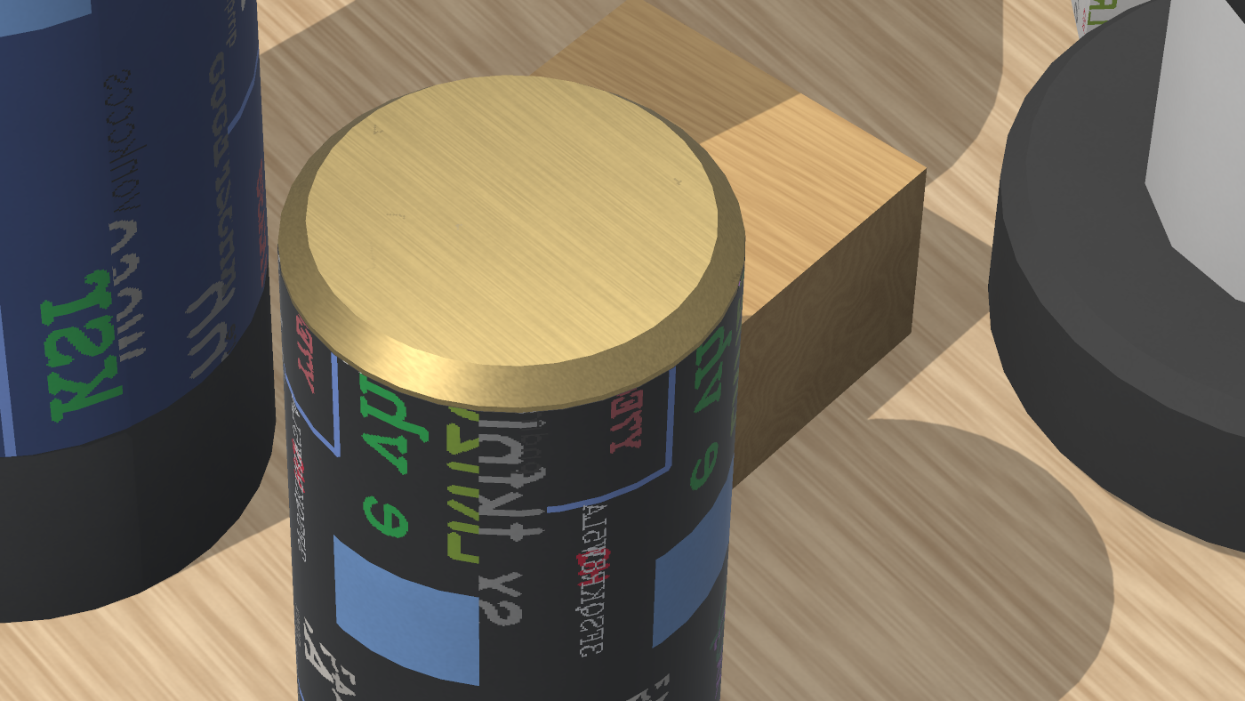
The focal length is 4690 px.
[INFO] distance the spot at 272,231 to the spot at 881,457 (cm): 12
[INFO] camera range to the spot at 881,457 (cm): 79
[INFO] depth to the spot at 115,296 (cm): 72
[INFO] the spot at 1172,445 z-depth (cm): 77
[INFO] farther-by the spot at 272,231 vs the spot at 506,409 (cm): 19
